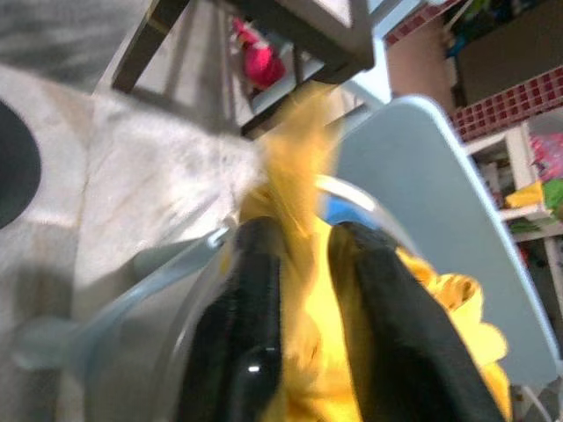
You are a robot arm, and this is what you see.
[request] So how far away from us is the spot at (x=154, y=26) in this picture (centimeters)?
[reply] 64.8
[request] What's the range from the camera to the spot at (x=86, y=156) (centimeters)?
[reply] 70.9
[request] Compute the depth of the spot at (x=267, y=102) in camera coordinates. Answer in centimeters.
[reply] 98.8
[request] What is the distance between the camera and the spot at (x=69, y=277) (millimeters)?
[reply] 648
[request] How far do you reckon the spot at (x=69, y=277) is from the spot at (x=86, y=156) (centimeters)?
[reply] 23.9
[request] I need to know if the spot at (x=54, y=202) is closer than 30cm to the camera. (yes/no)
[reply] no
